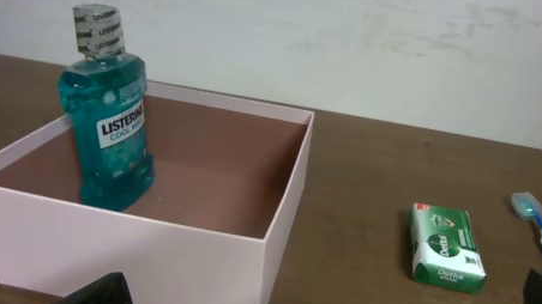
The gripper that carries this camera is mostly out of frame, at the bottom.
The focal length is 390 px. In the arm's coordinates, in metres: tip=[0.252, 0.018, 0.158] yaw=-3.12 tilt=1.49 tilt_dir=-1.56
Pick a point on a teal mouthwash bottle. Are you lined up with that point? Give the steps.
Teal mouthwash bottle: pixel (101, 85)
Going straight down, the gripper lands: below the image
Offset right in the image ~ -0.158 m
Offset up in the image ~ 0.210 m
Image right, in the arm's axes = (cos(yaw), sin(yaw)) = (cos(-3.12), sin(-3.12)) = (-1.000, -0.022)
Image up, in the arm's axes = (-sin(yaw), cos(yaw)) = (0.022, -1.000)
Move = offset right * image right + offset up * image up = -0.158 * (-1.000, -0.022) + 0.210 * (0.022, -1.000) = (0.163, -0.207) m
Target = tip + move = (0.252, 0.018) + (0.163, -0.207) = (0.415, -0.189) m
Distance to move = sqrt(0.163**2 + (-0.207)**2) = 0.263 m
Lined up (within 0.02 m)? 0.263 >= 0.02, so no
